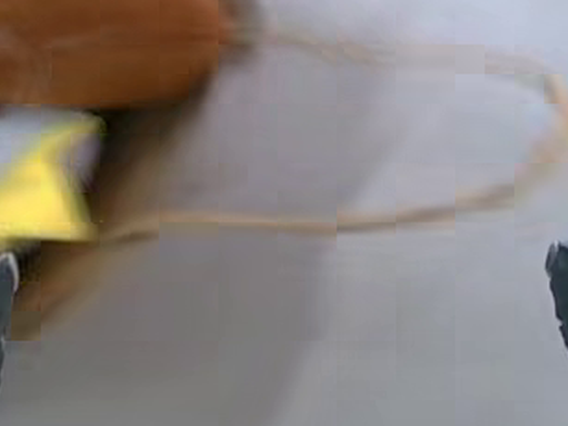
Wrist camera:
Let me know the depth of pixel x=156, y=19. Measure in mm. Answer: Pixel x=156, y=19 sits about 207 millimeters away.
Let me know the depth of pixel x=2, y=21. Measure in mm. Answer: Pixel x=2, y=21 sits about 192 millimeters away.
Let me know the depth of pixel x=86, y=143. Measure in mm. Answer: Pixel x=86, y=143 sits about 211 millimeters away.
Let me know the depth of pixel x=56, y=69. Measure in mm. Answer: Pixel x=56, y=69 sits about 201 millimeters away.
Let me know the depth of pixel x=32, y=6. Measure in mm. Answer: Pixel x=32, y=6 sits about 192 millimeters away.
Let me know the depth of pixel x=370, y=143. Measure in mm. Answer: Pixel x=370, y=143 sits about 248 millimeters away.
